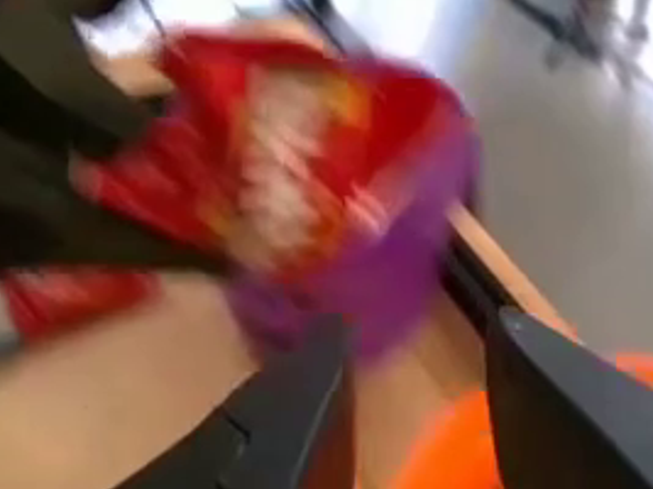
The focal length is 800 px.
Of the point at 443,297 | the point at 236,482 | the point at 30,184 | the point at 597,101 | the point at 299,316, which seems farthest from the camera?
the point at 597,101

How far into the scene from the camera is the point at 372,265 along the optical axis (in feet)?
1.156

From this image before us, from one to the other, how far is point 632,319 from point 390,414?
1317 mm

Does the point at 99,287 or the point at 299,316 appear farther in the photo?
the point at 99,287

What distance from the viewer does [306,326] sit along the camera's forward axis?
0.377m

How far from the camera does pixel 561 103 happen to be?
2.170m

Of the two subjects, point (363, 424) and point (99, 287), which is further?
point (99, 287)

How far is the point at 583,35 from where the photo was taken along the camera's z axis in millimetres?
2453

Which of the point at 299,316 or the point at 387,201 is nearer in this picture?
the point at 387,201

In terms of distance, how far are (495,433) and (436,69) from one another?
7.687ft

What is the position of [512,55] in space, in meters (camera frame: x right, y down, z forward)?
(0.572, -0.583, 2.400)

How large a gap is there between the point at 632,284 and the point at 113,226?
5.286 ft

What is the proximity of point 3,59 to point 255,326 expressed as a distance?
0.756ft

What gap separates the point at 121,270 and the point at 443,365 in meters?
0.247

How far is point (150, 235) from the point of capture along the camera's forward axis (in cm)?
18.3

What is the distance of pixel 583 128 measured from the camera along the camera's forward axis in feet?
6.830

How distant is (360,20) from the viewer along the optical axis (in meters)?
2.640

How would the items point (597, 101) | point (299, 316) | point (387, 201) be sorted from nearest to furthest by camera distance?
point (387, 201) → point (299, 316) → point (597, 101)

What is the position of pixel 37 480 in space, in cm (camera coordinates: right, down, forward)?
(-13.1, 10.7, 37.2)

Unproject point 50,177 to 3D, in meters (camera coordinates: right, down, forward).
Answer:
(-0.061, -0.015, 0.179)

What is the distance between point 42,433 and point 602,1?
8.688 ft

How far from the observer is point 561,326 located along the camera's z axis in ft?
1.310

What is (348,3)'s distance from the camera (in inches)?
108.20
